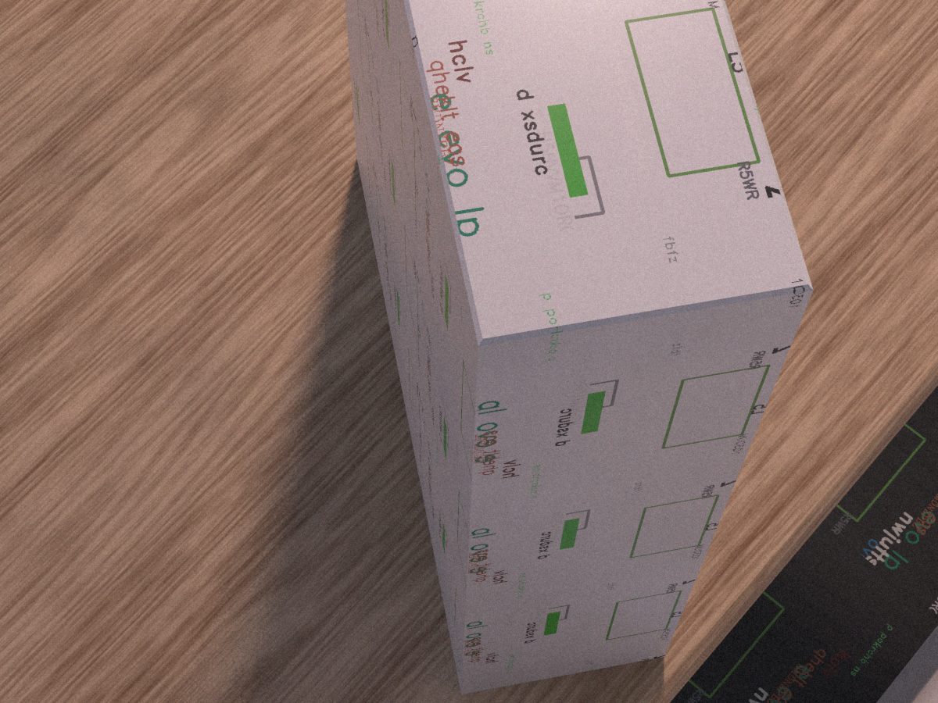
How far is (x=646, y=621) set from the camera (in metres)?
0.444

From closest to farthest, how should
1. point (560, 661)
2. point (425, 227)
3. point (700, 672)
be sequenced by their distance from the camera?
point (425, 227)
point (560, 661)
point (700, 672)

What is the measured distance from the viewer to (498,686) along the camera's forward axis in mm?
473

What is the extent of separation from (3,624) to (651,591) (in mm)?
173

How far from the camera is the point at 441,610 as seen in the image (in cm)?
48.3

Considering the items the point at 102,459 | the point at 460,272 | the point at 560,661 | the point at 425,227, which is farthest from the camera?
the point at 102,459

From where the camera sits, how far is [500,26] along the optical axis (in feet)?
1.014

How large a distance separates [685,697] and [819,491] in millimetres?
883

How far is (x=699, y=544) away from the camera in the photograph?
1.301ft

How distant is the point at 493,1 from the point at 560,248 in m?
0.048

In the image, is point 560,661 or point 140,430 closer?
point 560,661

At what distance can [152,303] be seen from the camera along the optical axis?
0.520 metres

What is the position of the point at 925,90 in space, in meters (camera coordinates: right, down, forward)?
(0.137, -0.079, 0.555)

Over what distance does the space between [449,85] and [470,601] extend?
139 mm

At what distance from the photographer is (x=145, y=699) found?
47.2cm

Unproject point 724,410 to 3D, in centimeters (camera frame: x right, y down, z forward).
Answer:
(4.6, 1.1, 32.9)

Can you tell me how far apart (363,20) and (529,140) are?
5.10 inches

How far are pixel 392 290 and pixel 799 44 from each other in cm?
16.5

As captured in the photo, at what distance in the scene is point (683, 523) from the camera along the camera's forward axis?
382mm

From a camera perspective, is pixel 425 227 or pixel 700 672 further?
pixel 700 672

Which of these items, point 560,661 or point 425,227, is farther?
point 560,661

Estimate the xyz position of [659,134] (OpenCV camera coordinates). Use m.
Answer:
(0.031, -0.035, 0.300)

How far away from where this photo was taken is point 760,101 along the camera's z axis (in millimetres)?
552
